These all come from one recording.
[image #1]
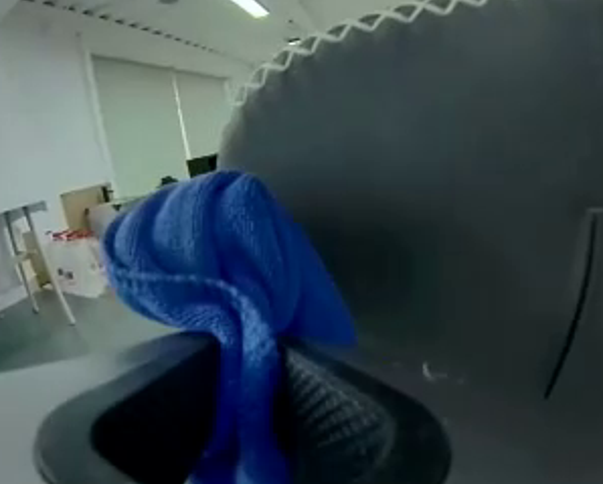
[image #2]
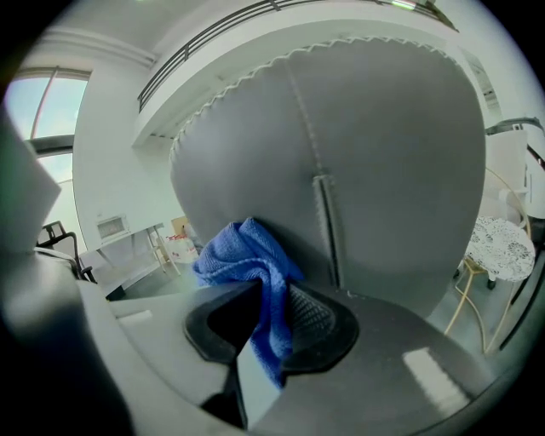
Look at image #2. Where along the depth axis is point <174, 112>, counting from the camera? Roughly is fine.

~1595 millimetres

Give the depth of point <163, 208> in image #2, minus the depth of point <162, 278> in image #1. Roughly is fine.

2171 millimetres

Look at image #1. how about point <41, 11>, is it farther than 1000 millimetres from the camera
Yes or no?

yes

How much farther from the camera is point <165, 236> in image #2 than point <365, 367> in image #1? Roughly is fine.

2154 millimetres

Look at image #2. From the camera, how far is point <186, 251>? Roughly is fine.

~1965 millimetres

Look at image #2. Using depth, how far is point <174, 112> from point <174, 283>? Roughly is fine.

~2808 millimetres

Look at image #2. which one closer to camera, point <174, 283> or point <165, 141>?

point <174, 283>

